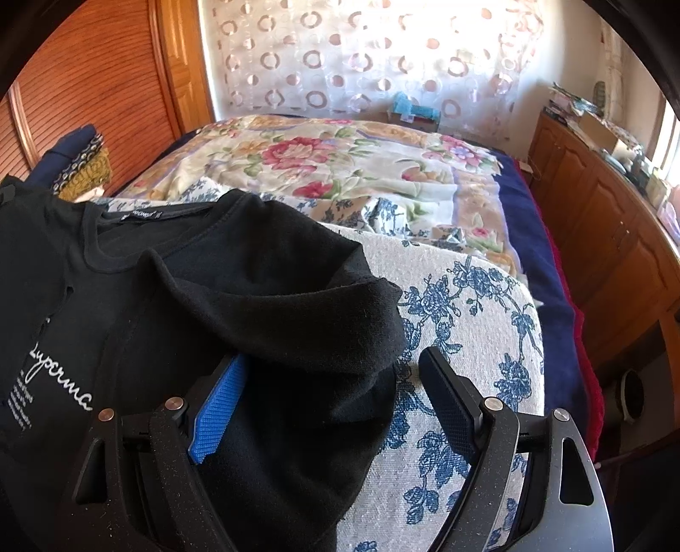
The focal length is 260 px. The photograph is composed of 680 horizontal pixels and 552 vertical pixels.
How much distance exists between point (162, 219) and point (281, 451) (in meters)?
0.197

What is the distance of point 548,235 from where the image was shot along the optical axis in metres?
0.569

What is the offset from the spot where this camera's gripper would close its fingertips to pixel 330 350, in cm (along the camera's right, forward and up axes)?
(-0.2, -3.9, 1.2)

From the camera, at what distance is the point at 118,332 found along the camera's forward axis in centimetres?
11.7

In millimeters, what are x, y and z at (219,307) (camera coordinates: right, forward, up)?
(-53, 114, -12)

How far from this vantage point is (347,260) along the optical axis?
0.128 meters

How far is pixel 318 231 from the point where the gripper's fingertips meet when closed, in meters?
0.066

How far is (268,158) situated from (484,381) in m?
0.917

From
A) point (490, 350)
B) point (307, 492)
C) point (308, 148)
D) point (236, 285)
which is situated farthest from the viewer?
point (308, 148)

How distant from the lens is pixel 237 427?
9.2cm

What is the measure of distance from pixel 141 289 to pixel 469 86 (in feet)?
6.160

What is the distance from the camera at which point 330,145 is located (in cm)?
87.5

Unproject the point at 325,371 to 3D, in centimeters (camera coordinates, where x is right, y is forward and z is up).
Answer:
(-0.3, 9.4, -3.4)

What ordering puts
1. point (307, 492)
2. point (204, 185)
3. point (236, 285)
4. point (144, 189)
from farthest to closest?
1. point (144, 189)
2. point (204, 185)
3. point (236, 285)
4. point (307, 492)

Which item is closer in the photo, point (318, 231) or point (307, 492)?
point (307, 492)

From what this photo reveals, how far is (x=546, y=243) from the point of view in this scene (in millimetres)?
545

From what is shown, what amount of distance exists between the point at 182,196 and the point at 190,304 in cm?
53.1

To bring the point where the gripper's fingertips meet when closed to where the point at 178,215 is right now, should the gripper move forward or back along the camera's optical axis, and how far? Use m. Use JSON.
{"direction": "forward", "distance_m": 0.054}

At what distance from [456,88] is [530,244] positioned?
133.8 cm

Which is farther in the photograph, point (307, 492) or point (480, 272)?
point (480, 272)

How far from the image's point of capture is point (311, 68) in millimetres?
1333

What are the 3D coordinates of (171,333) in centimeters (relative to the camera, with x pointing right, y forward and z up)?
(-8.6, 11.8, -2.7)

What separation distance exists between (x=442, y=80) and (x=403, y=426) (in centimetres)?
184.8

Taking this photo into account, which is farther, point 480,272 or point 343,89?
point 343,89

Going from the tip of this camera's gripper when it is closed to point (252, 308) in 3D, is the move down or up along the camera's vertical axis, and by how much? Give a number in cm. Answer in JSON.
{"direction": "up", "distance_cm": 2.5}

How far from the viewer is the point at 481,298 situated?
5.32 inches

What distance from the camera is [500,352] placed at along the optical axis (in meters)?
0.114
